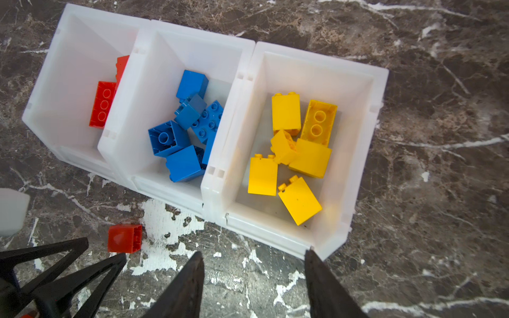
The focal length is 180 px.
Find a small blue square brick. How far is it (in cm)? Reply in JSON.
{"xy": [168, 136], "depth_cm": 21.3}
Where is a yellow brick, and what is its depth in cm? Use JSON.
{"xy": [303, 206], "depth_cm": 19.2}
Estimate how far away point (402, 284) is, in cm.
20.1
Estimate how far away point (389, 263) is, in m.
0.205
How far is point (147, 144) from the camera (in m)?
0.223
